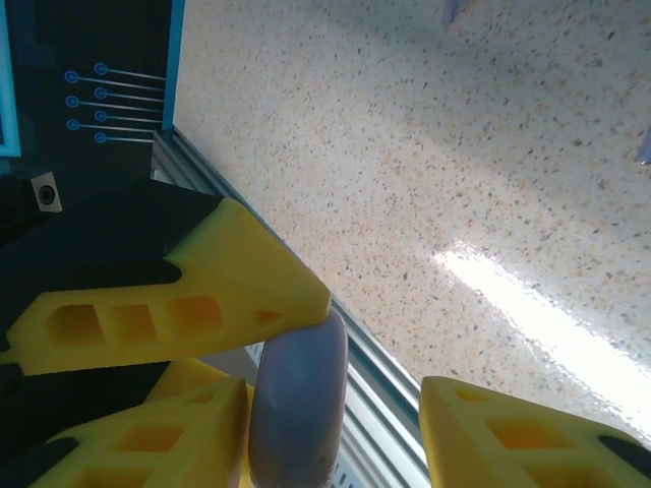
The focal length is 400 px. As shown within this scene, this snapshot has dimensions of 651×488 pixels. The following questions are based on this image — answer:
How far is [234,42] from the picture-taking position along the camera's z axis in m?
0.454

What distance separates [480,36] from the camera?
0.230m

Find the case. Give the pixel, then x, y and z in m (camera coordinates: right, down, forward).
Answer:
(300, 407), at (-0.005, 0.031, 0.077)

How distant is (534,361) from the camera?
224mm

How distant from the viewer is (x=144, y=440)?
72 millimetres

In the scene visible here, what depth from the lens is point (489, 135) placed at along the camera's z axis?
23.2 cm

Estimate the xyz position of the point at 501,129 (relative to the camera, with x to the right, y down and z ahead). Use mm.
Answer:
(100, -68, 226)

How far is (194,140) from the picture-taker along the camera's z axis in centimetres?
56.9

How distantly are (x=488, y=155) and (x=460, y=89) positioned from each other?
0.149ft

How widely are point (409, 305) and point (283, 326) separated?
217 mm

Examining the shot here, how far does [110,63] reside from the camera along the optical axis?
610 mm

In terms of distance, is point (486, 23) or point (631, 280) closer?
point (631, 280)

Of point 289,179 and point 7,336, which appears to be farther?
point 289,179

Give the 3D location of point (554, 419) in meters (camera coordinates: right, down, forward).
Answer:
(0.039, 0.029, 0.068)

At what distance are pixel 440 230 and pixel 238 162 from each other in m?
0.291

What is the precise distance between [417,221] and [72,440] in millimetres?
244

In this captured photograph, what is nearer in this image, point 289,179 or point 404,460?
point 404,460

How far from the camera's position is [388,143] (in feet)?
0.959
